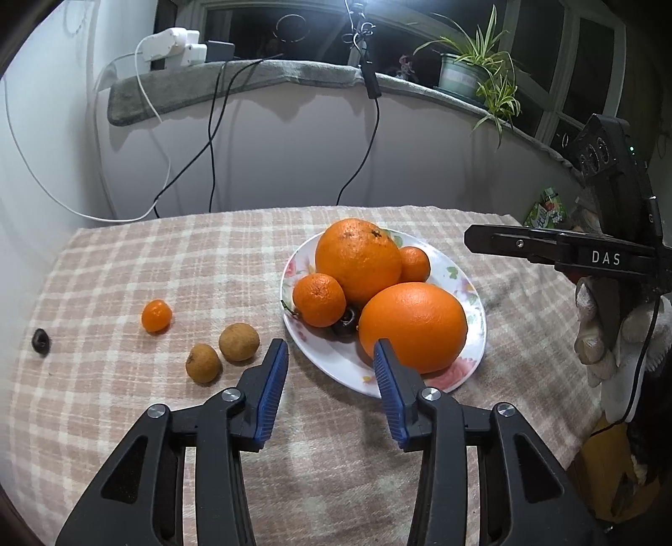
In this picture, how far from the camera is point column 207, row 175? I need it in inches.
15.8 inches
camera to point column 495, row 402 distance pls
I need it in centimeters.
17.2 centimeters
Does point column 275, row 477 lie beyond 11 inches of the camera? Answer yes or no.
no
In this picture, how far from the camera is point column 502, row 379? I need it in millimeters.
189 millimeters
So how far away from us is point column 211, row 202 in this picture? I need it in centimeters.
44.4 centimeters
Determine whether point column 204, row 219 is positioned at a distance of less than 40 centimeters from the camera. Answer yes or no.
yes
